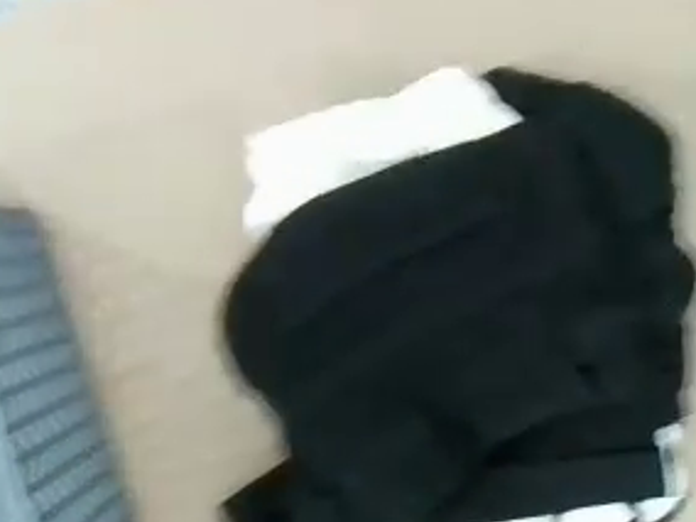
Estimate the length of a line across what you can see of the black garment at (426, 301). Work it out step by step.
Physical size ≈ 18.5 cm
Opposite edges: (382, 172), (501, 520)
Size in the image = √((501 − 382)² + (520 − 172)²) = 368 px
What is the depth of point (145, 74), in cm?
50.1
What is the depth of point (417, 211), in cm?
39.5
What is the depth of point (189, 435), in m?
0.531
